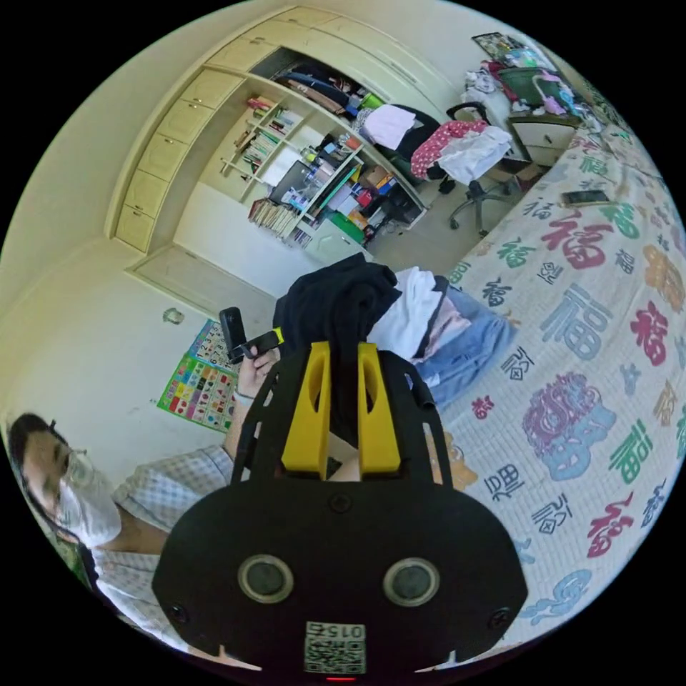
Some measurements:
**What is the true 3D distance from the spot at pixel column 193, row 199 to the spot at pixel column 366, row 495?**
297 cm

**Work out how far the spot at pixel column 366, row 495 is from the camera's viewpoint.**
5 cm

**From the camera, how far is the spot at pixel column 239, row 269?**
231 cm

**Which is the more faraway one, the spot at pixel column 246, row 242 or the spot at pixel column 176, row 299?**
The spot at pixel column 246, row 242

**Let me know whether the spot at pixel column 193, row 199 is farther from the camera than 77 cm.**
Yes

